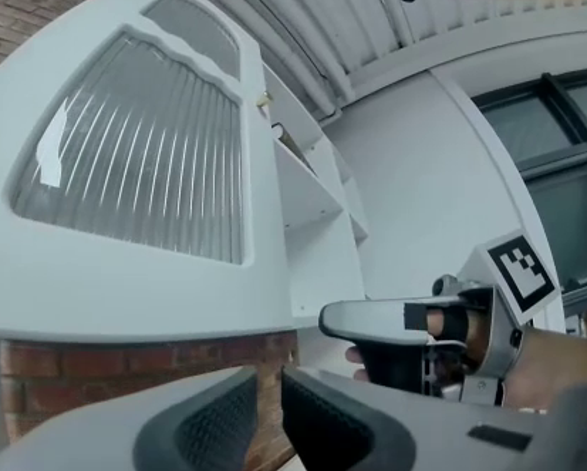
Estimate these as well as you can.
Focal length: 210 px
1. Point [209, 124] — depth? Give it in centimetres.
22.2 cm
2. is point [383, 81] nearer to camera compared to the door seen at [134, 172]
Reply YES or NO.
NO
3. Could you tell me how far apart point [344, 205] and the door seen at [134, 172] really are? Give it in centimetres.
60.4 cm
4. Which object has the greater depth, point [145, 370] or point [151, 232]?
point [145, 370]
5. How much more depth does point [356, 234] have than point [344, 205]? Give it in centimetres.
17.0 cm
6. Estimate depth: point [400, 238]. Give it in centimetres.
109.6 cm
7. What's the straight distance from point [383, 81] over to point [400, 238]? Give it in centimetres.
113.1 cm
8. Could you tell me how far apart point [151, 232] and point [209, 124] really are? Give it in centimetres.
15.4 cm
